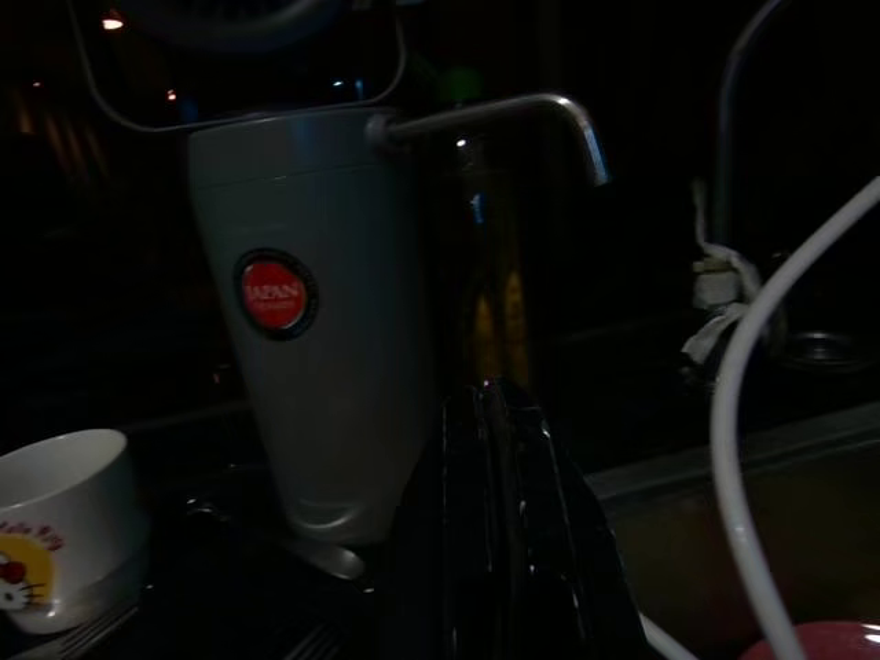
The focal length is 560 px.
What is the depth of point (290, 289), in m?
0.285
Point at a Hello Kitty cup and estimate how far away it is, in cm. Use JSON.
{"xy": [74, 525], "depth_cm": 28.5}
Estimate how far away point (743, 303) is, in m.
0.416
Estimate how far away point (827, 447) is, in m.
0.407
